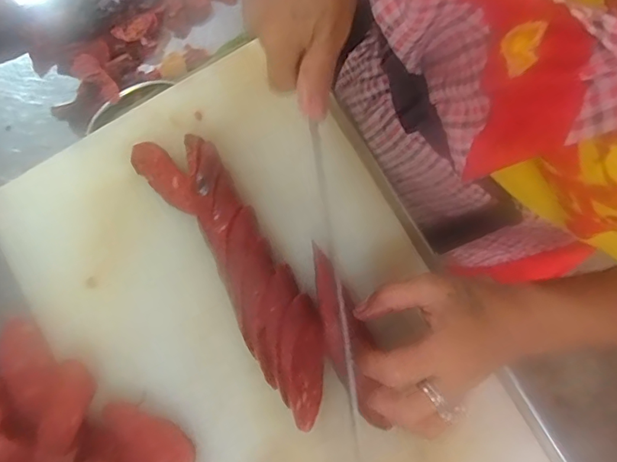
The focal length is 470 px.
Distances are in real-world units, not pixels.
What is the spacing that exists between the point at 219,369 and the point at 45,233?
184 mm

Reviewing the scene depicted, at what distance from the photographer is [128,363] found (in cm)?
36.6

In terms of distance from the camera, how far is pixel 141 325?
0.370 m

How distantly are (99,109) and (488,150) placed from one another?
0.329 m

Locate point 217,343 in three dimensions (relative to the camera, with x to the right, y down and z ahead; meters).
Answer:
(-0.073, 0.090, 0.375)

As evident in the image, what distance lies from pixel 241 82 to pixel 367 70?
0.108 m

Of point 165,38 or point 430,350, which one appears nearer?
point 430,350

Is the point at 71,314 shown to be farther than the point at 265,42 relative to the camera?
Yes

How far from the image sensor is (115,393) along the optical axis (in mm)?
363

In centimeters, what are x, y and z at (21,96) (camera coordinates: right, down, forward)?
(-26.5, -12.4, 42.4)

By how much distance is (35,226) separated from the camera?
1.262ft

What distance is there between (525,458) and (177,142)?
36.4cm

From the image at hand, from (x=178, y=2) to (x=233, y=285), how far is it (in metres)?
0.267

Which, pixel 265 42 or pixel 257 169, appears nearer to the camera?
pixel 265 42

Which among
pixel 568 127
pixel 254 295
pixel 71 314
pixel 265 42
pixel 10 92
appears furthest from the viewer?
pixel 10 92

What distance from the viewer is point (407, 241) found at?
383 mm

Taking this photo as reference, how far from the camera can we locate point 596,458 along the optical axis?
1015mm

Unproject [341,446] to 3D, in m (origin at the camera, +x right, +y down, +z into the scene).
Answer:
(0.025, 0.165, 0.363)

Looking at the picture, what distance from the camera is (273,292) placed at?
342 mm

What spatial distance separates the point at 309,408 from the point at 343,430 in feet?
0.116

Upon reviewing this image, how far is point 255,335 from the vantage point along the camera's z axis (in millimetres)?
339

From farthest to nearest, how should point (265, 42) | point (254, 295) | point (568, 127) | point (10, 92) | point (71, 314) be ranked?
point (10, 92)
point (71, 314)
point (254, 295)
point (265, 42)
point (568, 127)

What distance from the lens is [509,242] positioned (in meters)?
0.439
